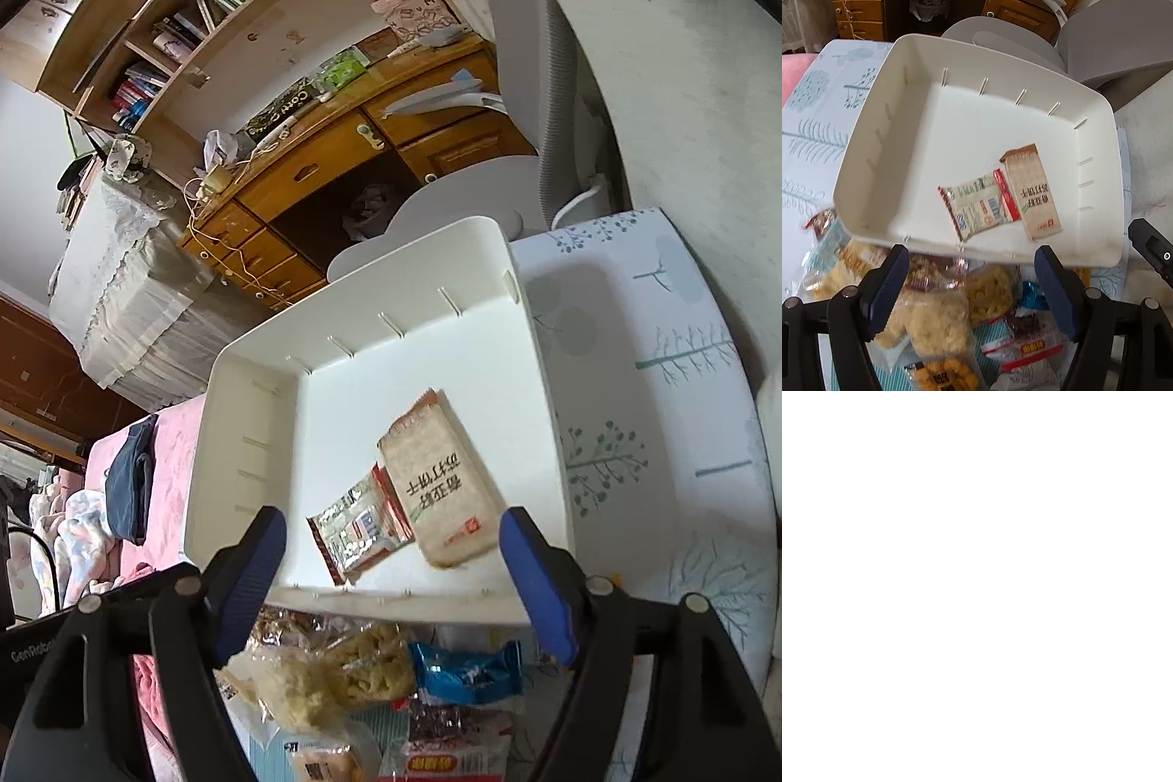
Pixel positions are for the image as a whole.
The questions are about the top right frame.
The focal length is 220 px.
the tan packet at [1034, 194] z distance from camera:
29 cm.
the tan packet at [1034, 194] maximum length:
13 cm.
depth of the silver packet at [976, 208]:
27 cm.
